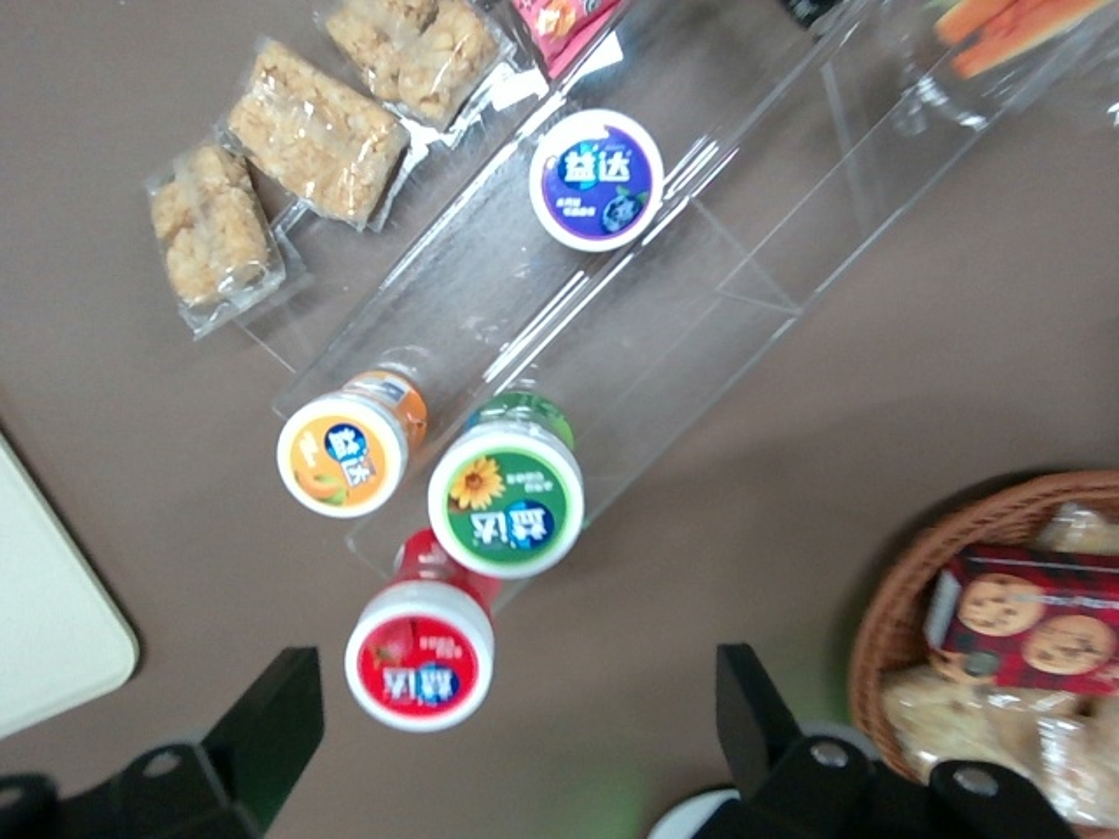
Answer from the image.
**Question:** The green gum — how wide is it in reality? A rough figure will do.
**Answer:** roughly 5 cm

